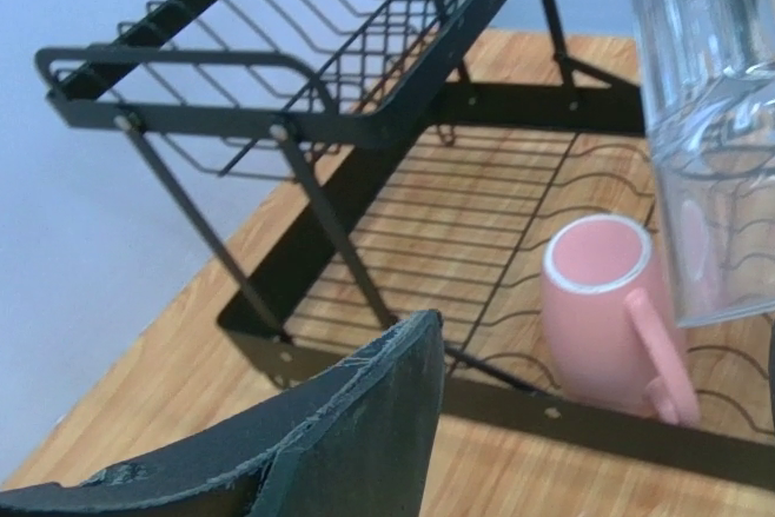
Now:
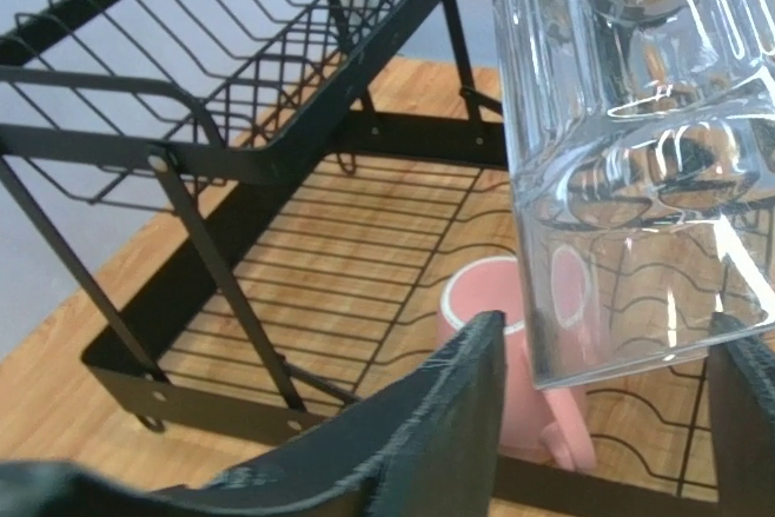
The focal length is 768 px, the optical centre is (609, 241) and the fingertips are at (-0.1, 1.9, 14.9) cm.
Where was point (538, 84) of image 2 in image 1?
[674, 36]
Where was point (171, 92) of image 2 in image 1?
[289, 63]
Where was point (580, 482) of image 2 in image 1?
[684, 436]
